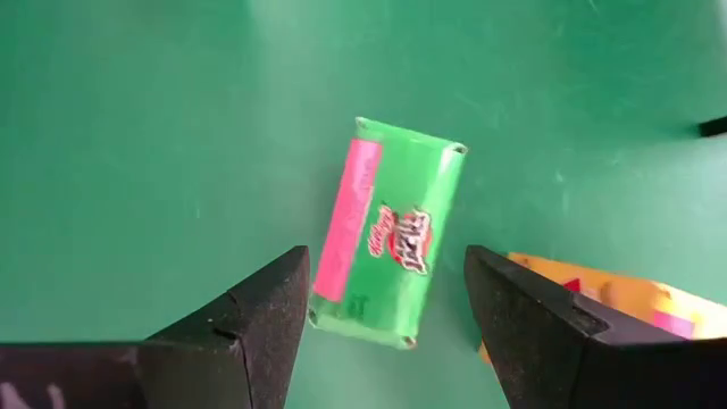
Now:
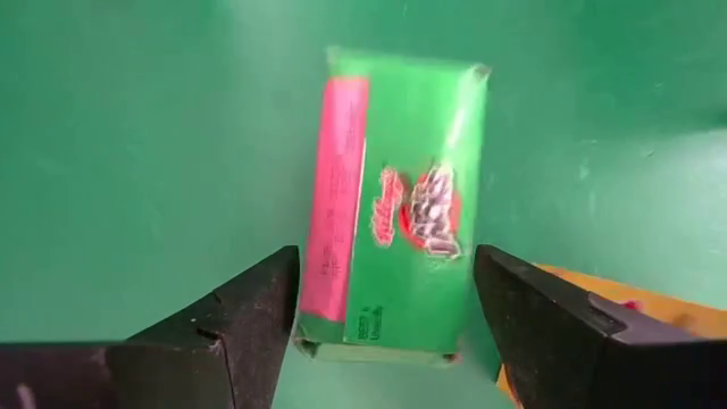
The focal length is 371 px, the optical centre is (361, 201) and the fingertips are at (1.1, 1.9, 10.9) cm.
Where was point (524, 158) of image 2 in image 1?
[508, 163]
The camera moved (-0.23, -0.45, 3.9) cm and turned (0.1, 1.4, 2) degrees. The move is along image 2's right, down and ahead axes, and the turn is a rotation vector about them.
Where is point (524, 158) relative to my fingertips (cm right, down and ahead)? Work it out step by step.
Match in image 1: (508, 163)
Lens distortion: small
Without the rotation = (508, 163) rotated by (-0.1, -1.4, -2) degrees = (496, 159)
Parallax in x = 496 − 524 = -28 px
Pixels from centre = 496 − 361 = 135 px
Depth = (focal length × move right − pixels from centre × move ahead) ÷ parallax = (371 × (-0.23) − 135 × 3.9) ÷ (-28) = (-85.33 − 526.5) ÷ (-28) = -611.83 ÷ (-28) = 21.9 cm
Right of the camera = (x − centre x) × depth ÷ focal length = (524 − 361) × 21.9 ÷ 371 = 9.6 cm
Down from the camera = (y − centre y) × depth ÷ focal length = (158 − 201) × 21.9 ÷ 371 = -2.5 cm
Offset = (right, down, depth) − fingertips = (9.6, -2.5, 21.9) − (1.1, 1.9, 10.9) = (8.5, -4.4, 11.0) cm
If I closed now, would that point be between the fingertips? no
